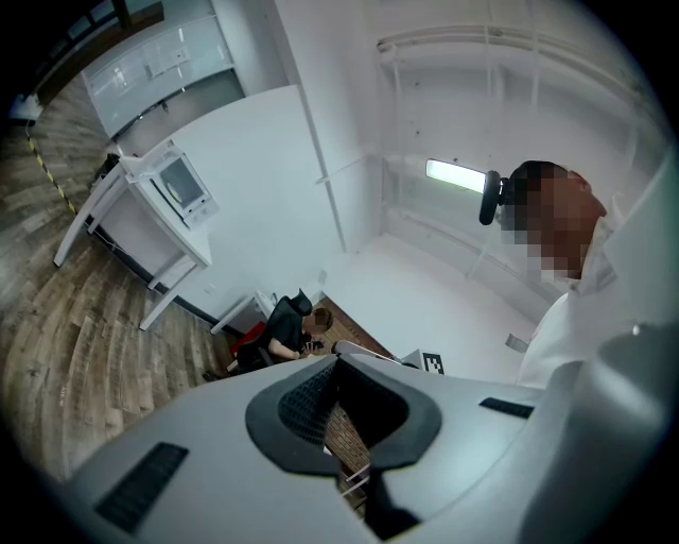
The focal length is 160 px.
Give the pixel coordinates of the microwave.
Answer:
[177,183]

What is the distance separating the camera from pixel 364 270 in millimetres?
2719

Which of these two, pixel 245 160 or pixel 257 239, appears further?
pixel 257 239

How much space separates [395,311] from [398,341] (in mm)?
429

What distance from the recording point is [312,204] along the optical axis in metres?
1.863

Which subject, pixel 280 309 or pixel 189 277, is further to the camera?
pixel 280 309

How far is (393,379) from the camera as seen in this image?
0.069m

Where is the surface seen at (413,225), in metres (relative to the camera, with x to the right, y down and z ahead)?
(1.279, -0.841, 2.565)

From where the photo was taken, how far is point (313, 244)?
222.8 cm

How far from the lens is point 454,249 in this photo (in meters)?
2.193

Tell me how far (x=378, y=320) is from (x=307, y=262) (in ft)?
4.362

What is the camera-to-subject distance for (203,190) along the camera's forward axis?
0.787 metres

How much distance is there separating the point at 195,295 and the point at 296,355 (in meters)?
1.322

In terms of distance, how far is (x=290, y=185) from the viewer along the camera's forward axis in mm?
1548

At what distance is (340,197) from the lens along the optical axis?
2.010 meters

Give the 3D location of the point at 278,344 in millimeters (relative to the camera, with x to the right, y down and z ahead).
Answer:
(-485, 564, 1179)

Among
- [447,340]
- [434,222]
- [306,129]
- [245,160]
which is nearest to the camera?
[245,160]

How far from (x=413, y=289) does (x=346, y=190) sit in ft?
5.746
